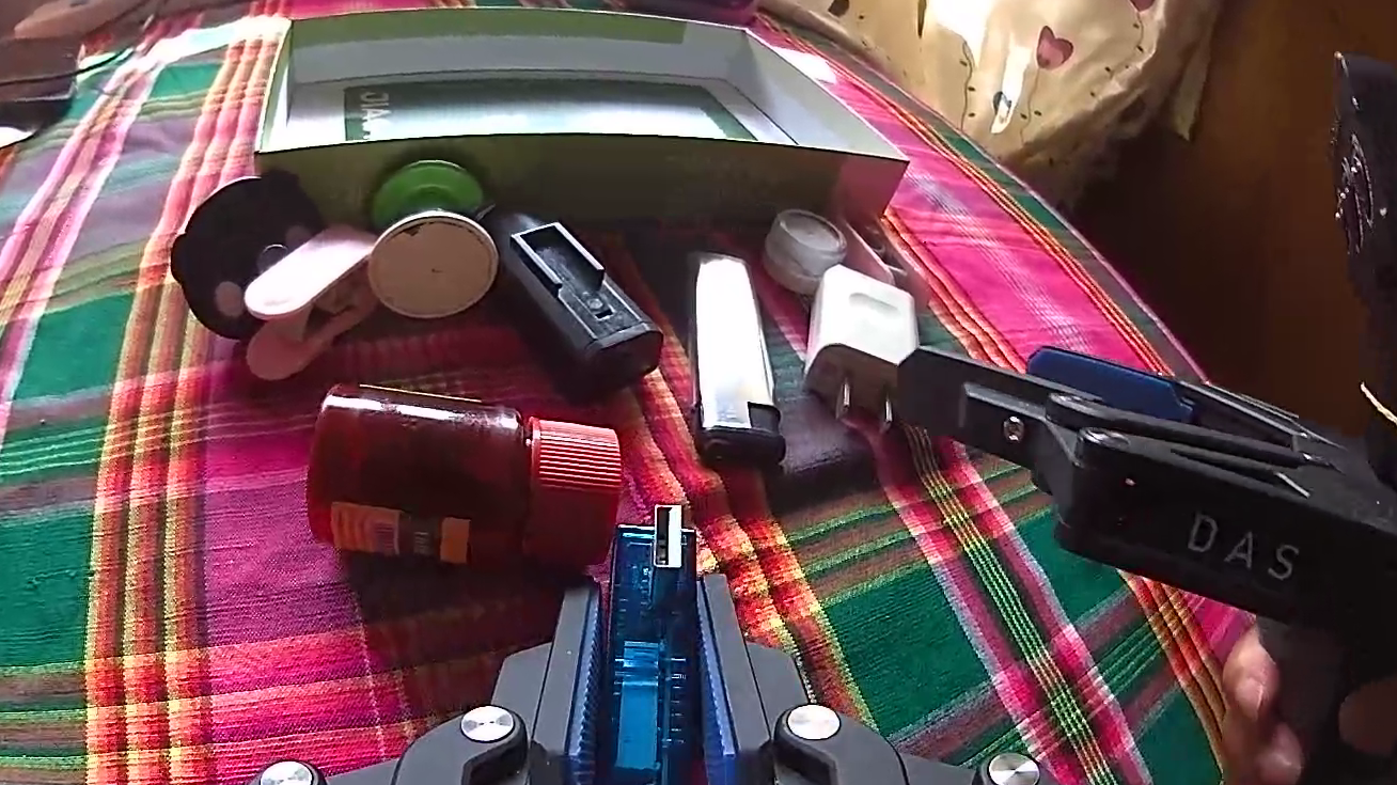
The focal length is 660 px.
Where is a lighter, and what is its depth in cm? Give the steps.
Location: (733, 363)
Endpoints: (692, 362), (768, 359)
Size in the image = √((768 − 692)² + (362 − 359)²) = 76 px
Actual size ≈ 2.1 cm
Distance from the camera = focal length × actual size / size in the image = 660 × 2.1 / 76 = 18.2 cm
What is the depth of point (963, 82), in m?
0.543
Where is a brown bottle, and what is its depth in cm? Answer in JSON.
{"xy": [460, 475], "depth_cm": 11.2}
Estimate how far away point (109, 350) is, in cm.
14.0
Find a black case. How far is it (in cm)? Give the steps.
Location: (583, 310)
Endpoints: (521, 327), (603, 267)
Size in the image = √((603 − 521)² + (327 − 267)²) = 102 px
Actual size ≈ 2.6 cm
Distance from the camera = focal length × actual size / size in the image = 660 × 2.6 / 102 = 16.8 cm
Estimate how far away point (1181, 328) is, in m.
0.718
